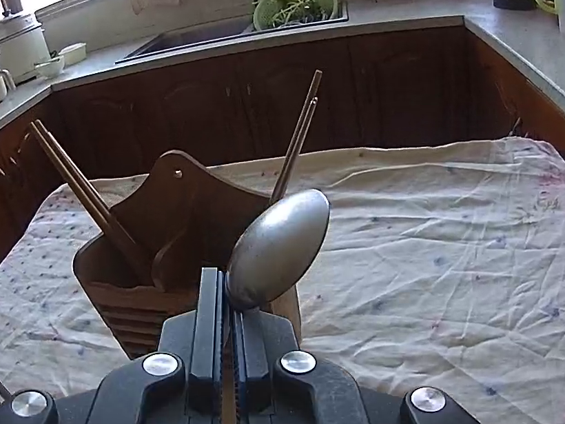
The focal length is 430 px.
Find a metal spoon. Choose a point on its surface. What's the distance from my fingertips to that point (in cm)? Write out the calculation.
Where the fingertips would meet: pixel (223, 286), depth ≈ 12.9 cm
Metal spoon: pixel (278, 245), depth ≈ 10.2 cm
Forward = object depth - fingertip depth = 10.2 - 12.9 = -2.7 cm
Right of the fingertips ≈ 1.3 cm
Down from the fingertips ≈ -1.8 cm
Total distance = sqrt(forward^2 + right^2 + down^2) = sqrt((-2.7)^2 + 1.3^2 + (-1.8)^2) = 3.5 cm
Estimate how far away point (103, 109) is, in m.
1.484
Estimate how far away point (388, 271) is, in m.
0.388
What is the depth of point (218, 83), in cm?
132.8
